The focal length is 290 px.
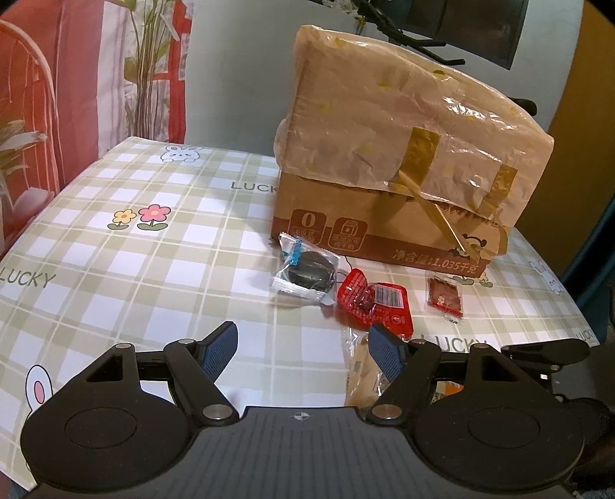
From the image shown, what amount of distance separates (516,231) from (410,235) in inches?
17.63

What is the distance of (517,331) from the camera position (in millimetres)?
287

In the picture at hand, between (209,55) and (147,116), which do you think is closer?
(147,116)

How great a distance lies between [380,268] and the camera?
326 mm

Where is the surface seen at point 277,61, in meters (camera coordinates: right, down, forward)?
(-0.117, -0.958, 1.150)

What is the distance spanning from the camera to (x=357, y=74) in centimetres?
19.2

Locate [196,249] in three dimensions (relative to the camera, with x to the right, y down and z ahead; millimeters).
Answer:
(-111, -11, 288)

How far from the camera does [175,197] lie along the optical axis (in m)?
0.35

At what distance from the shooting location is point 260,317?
243mm

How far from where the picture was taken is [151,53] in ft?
1.49

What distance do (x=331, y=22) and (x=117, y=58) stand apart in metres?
1.32

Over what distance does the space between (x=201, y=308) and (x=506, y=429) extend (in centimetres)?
23.5

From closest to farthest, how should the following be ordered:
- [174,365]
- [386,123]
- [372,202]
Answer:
[174,365] → [386,123] → [372,202]

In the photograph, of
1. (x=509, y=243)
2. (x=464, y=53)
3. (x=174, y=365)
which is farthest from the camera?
(x=464, y=53)

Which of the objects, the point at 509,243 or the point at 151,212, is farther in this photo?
the point at 509,243

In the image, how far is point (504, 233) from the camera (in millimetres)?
291

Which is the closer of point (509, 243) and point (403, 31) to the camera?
point (509, 243)

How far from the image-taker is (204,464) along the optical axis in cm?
4.3

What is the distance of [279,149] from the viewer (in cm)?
26.6

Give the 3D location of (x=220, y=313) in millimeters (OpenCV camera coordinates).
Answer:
(-70, 46, 237)

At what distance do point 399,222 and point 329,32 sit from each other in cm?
20.1

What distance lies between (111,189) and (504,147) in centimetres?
49.0

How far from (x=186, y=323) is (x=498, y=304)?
374 mm
